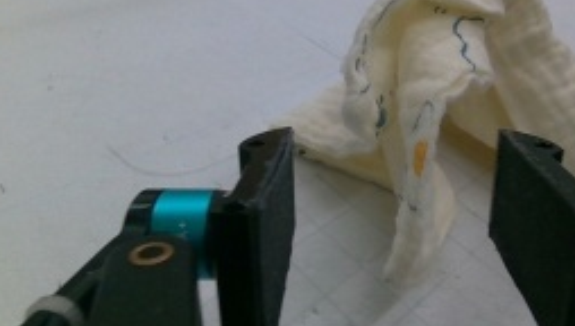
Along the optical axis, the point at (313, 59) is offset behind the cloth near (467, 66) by 14 cm.
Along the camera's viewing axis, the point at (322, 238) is 19 cm out.
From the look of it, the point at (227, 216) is 7 cm from the camera.
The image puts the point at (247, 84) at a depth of 27 cm.
